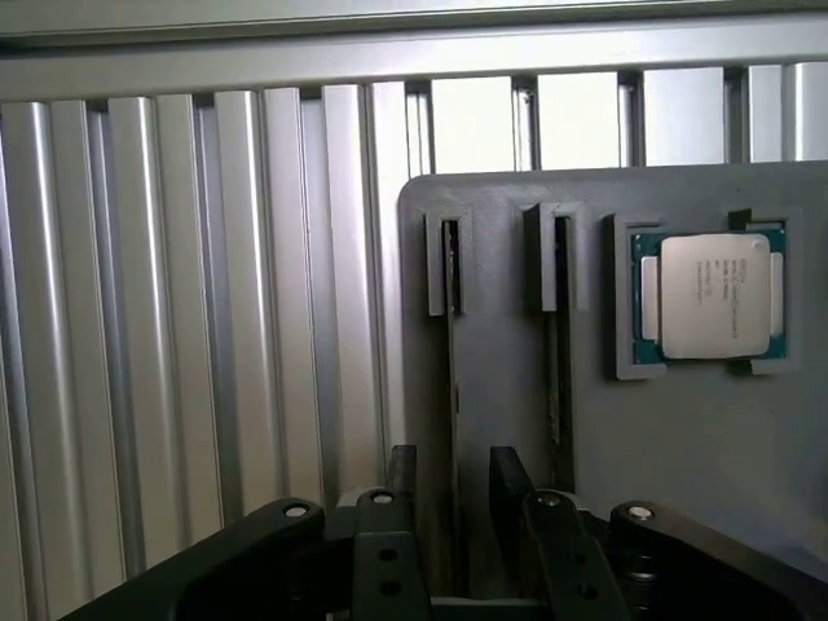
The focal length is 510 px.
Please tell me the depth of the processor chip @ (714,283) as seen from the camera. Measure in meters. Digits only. 0.170
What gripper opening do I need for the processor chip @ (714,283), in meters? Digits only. 0.038
